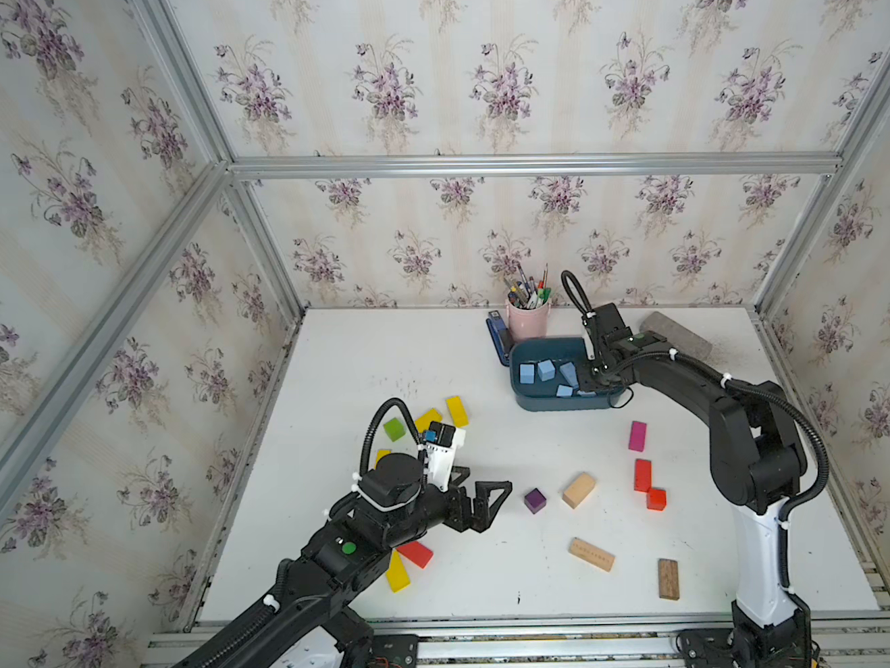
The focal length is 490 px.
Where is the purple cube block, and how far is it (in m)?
(534, 500), 0.890 m
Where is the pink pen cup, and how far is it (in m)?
(522, 324), 1.132 m
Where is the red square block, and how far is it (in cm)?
(656, 498), 90.2 cm
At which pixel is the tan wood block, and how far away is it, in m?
(585, 482), 0.919 m
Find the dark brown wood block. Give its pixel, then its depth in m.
(668, 569), 0.826 m
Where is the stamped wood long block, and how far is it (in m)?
(581, 549), 0.844 m
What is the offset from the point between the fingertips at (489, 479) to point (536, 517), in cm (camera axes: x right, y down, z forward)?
7.7, 9.8, 12.2
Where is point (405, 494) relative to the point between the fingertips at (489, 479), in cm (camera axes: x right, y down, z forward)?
-9.0, -2.8, -18.2
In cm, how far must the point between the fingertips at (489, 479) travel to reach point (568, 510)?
20.9
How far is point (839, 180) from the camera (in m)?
0.980
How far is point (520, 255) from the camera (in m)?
1.159
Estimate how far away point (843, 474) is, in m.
1.005
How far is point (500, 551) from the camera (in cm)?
86.0
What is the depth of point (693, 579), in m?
0.831
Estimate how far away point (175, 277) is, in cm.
84.0
